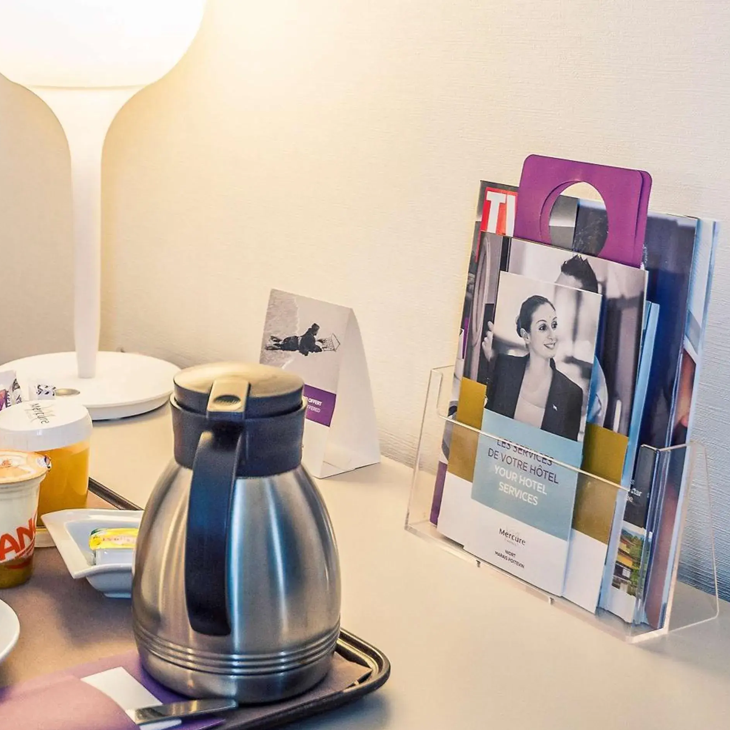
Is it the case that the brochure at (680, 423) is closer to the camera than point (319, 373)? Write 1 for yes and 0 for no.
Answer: 1
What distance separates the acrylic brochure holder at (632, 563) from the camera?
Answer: 1.119 metres
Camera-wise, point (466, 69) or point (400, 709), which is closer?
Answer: point (400, 709)
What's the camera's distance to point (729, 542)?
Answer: 1.199 metres
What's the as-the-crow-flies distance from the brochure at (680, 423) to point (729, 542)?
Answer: 0.153 metres
